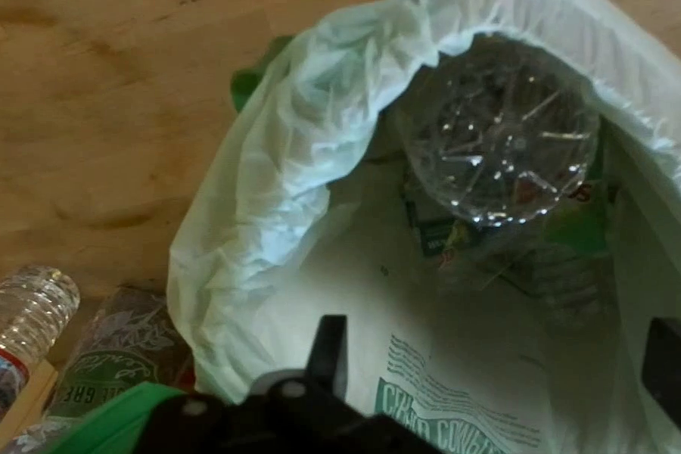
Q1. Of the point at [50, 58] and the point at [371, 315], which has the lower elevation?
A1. The point at [50, 58] is lower.

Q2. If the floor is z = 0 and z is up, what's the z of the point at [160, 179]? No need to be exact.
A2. It's 0 cm up.

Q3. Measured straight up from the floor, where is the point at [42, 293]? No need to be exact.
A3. Its height is 3 cm.

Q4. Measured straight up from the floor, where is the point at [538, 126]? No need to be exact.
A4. Its height is 20 cm.

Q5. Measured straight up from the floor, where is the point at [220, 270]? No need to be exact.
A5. It's 23 cm up.

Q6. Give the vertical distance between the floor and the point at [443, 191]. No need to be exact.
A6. Its height is 21 cm.

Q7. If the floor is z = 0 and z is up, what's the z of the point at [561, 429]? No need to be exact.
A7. Its height is 19 cm.

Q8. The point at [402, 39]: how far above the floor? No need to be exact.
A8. Its height is 21 cm.

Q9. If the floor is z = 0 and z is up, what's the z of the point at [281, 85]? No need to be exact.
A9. Its height is 21 cm.

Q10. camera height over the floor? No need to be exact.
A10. It's 37 cm up.

